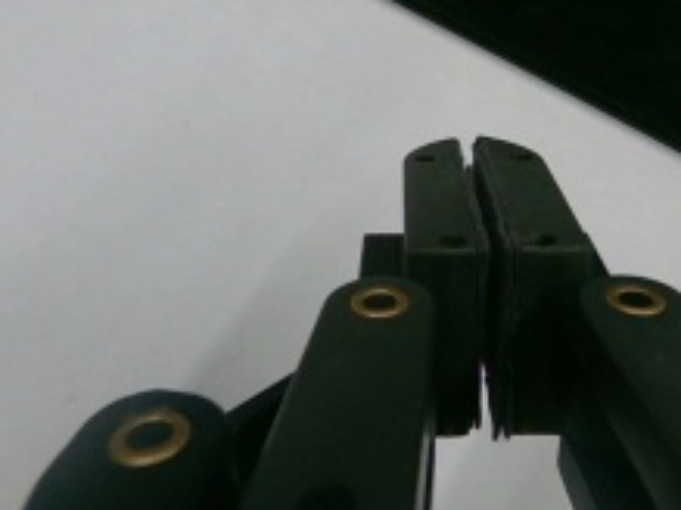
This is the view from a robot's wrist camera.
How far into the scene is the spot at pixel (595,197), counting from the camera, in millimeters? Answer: 179 millimeters
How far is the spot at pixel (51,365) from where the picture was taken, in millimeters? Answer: 150 millimeters
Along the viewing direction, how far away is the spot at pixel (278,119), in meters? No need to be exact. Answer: 0.18 meters
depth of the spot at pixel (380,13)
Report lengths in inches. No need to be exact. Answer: 8 inches
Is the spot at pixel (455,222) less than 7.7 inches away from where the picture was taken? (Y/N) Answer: Y
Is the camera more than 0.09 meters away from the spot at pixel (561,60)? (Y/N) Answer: Y
